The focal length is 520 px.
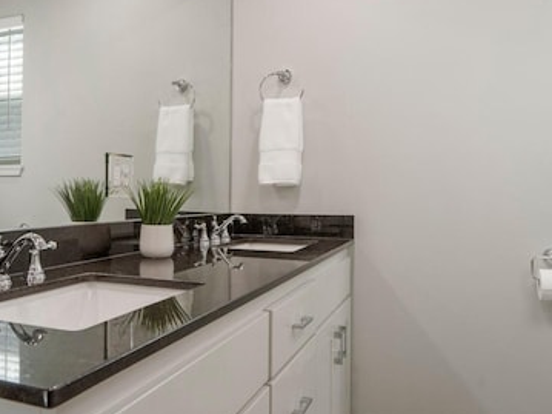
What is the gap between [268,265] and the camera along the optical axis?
1526mm

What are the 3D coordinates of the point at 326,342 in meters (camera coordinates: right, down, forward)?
(0.17, 0.47, 1.88)

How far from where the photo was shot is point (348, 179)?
2.36 metres

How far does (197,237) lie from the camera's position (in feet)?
7.32

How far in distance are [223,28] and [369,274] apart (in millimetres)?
1315

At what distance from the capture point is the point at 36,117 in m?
1.42

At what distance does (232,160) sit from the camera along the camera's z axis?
8.31 ft

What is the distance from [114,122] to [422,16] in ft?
4.42

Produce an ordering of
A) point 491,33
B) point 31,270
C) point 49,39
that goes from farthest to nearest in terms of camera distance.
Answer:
1. point 491,33
2. point 49,39
3. point 31,270

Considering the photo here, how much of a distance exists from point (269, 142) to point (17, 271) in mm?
1322

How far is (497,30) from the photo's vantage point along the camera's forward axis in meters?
2.15

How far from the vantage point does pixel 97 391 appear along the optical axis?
653mm

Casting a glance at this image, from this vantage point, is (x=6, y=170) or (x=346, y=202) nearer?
(x=6, y=170)

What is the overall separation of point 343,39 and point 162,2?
809mm

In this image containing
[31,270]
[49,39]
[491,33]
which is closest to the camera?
[31,270]

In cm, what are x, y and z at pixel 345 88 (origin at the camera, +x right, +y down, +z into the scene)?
(30, -52, 234)

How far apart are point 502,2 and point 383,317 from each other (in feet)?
4.43

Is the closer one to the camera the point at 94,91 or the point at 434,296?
the point at 94,91

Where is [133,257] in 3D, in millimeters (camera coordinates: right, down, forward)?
(-489, 173, 1737)

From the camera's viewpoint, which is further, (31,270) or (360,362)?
(360,362)

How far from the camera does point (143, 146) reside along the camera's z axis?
2.01 meters

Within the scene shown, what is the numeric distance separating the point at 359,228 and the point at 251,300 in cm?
127

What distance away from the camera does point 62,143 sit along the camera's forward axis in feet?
4.95
